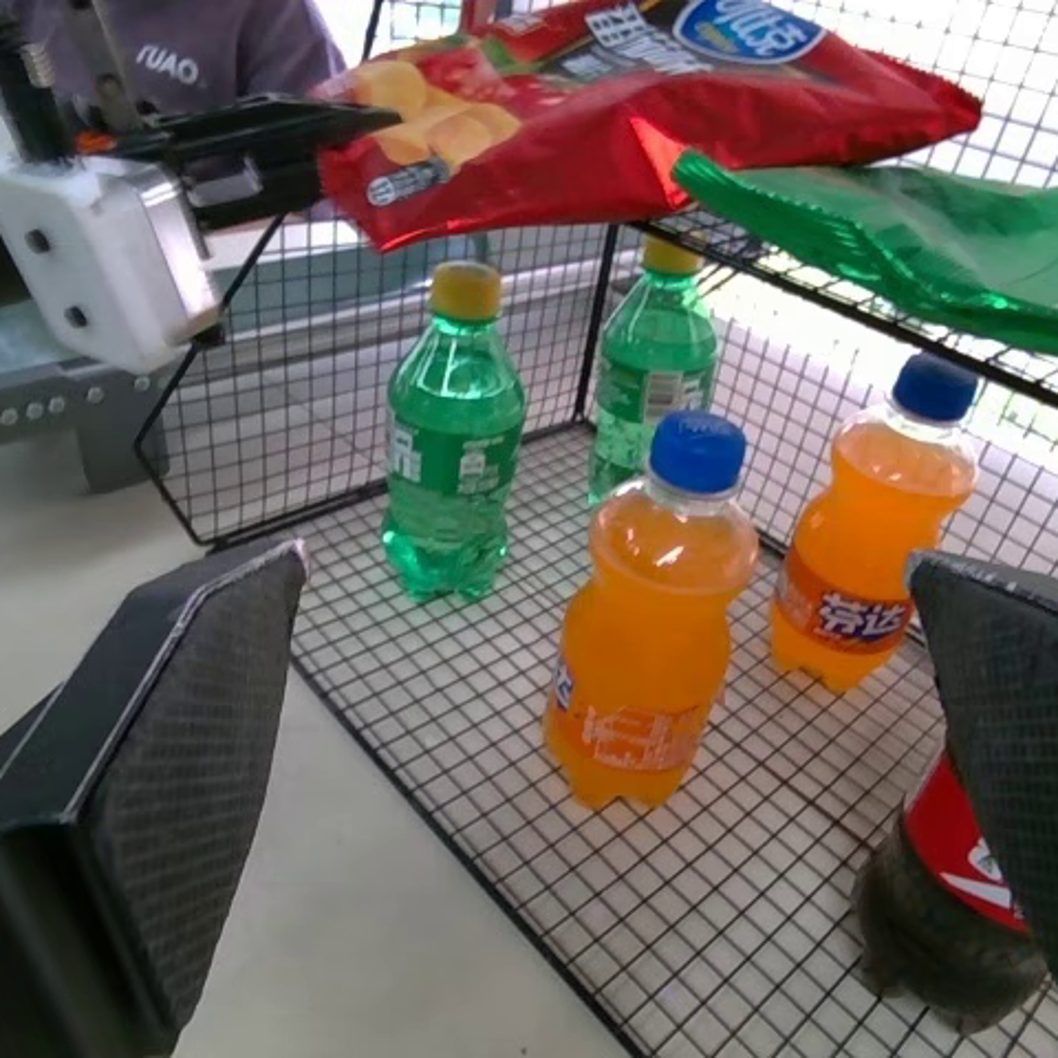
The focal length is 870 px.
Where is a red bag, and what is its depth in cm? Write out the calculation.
Location: (556, 115)
Edges: (360, 139), (925, 73)
Size in the image = √((925 - 360)² + (139 - 73)²) = 569 px
Actual size ≈ 18.3 cm
Depth = focal length × actual size / size in the image = 870 × 18.3 / 569 = 28.0 cm
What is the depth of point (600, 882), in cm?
31.0
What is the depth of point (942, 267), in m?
0.199
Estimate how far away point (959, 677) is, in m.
0.092
